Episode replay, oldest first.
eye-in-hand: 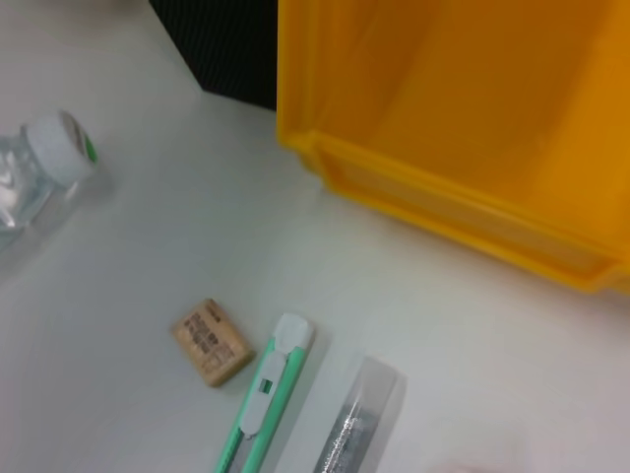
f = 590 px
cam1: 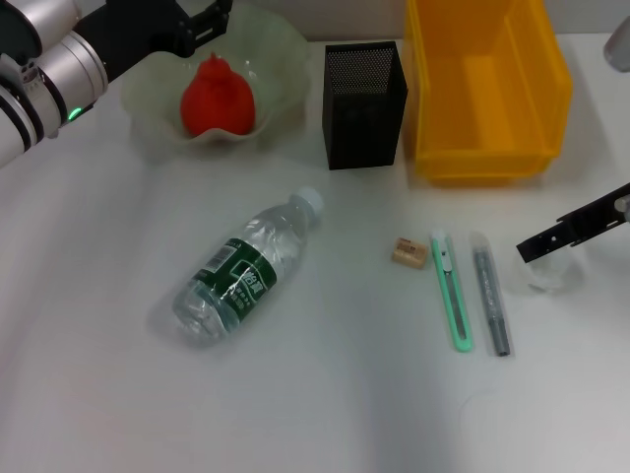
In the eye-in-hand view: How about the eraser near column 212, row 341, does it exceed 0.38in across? yep
